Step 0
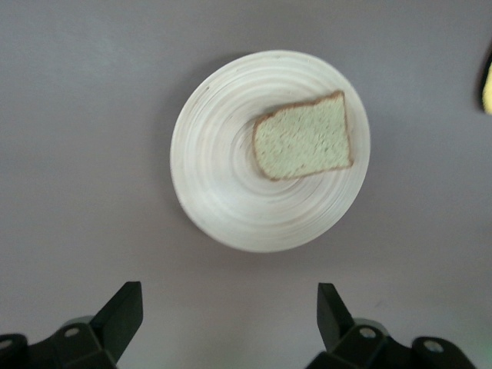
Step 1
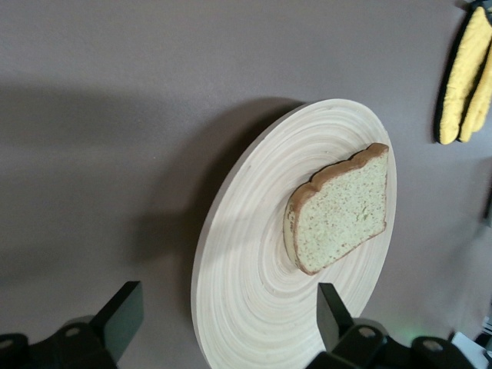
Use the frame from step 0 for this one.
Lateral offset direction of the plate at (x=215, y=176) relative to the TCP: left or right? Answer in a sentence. To line up with the plate at (x=215, y=176), the gripper must shift left.
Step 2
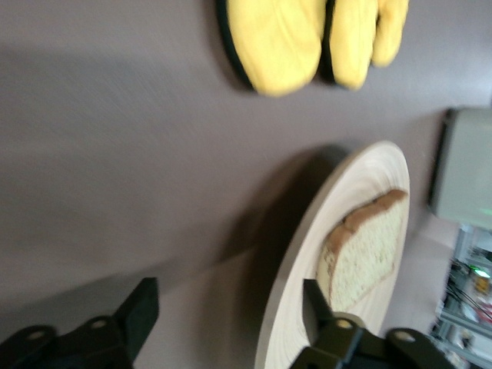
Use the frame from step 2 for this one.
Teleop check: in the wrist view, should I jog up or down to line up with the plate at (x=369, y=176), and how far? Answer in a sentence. The up/down move of the end effector in its own frame that lines it up with the plate at (x=369, y=176) is 0.062 meters up.
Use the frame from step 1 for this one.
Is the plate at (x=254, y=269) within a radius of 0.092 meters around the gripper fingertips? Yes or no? No
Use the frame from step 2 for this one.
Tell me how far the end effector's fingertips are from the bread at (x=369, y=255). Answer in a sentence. The distance separating the bread at (x=369, y=255) from the fingertips is 0.191 meters.
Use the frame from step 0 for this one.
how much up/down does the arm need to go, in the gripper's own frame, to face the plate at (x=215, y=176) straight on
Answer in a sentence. To bring the jaws onto the plate at (x=215, y=176) vertically in the wrist view, the gripper should travel 0.053 meters up.
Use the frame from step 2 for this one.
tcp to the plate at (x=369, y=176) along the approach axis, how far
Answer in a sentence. Measured along the approach axis, the fingertips are short of the plate at (x=369, y=176) by 0.113 meters.
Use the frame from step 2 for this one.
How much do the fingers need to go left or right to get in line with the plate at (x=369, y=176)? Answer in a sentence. Seen from the wrist camera, the plate at (x=369, y=176) is offset from the fingertips by 0.121 meters right.
